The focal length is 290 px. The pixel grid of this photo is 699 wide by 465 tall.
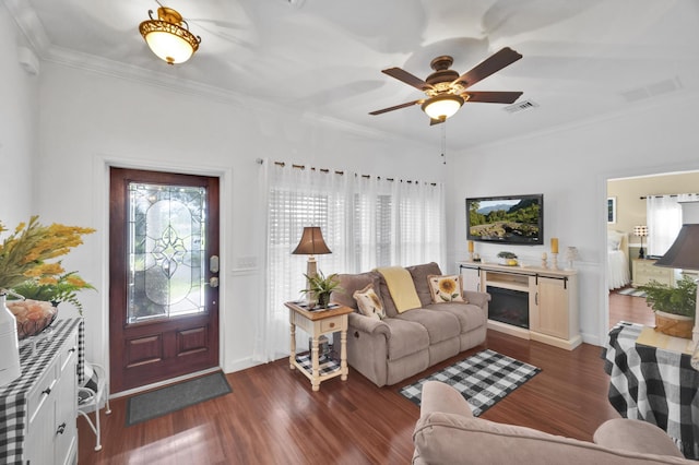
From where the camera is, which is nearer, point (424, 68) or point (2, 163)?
point (2, 163)

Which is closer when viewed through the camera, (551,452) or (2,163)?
(551,452)

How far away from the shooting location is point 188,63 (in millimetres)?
2479

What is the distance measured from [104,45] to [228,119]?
1.06 metres

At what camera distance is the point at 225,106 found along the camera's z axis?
3.04 meters

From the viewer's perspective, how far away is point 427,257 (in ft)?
15.6

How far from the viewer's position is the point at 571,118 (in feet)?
12.2

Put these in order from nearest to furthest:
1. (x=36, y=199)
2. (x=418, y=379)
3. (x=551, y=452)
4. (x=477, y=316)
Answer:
(x=551, y=452)
(x=36, y=199)
(x=418, y=379)
(x=477, y=316)

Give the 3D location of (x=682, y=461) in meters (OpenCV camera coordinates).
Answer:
(0.72, 0.49, 0.62)

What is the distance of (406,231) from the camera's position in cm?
448

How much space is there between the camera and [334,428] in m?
2.19

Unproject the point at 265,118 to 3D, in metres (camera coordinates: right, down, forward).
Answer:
(-0.95, -1.30, 3.29)

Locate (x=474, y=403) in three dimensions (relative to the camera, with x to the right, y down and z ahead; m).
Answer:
(1.06, 1.45, 2.45)

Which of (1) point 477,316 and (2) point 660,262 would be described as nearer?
(2) point 660,262

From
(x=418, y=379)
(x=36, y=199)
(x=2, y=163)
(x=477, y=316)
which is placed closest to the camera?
(x=2, y=163)

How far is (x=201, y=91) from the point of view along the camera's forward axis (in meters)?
2.86

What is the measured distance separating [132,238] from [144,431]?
161 centimetres

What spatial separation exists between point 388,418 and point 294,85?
123 inches

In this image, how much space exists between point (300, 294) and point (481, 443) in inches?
114

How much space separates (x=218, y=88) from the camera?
291cm

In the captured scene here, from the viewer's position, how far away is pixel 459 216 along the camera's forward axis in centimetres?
528

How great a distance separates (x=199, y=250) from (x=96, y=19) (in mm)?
1951

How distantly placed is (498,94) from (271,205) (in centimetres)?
238
